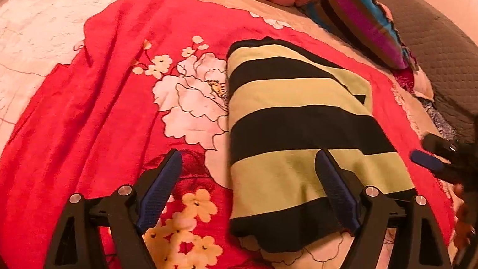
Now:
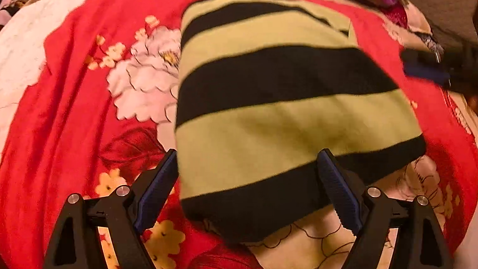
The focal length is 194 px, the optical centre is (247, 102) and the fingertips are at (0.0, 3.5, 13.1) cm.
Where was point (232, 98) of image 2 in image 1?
[281, 142]
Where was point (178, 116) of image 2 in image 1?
[232, 150]
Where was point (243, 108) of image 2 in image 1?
[288, 151]
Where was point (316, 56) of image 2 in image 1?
[342, 117]
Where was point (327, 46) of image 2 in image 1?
[351, 112]
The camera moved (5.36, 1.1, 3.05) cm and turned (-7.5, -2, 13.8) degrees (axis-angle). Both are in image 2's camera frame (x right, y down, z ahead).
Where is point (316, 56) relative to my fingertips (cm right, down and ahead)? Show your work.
Match in image 1: (342, 117)
Lens distortion: too large to triangulate
Depth by eye ~ 12.9 cm
Right of the camera ~ 4.9 cm
Down from the camera ~ -3.2 cm
Offset = (right, down, depth) - fingertips = (4.9, -3.2, 12.9) - (0.0, 3.5, 13.1) = (4.9, -6.7, -0.2) cm
Between the fingers? no
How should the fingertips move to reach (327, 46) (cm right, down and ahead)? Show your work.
Match in image 1: (351, 112)
Lens distortion: too large to triangulate
Depth by eye ~ 13.6 cm
Right of the camera ~ 6.1 cm
Down from the camera ~ -4.3 cm
Offset = (right, down, depth) - fingertips = (6.1, -4.3, 13.6) - (0.0, 3.5, 13.1) = (6.1, -7.8, 0.5) cm
Between the fingers? no
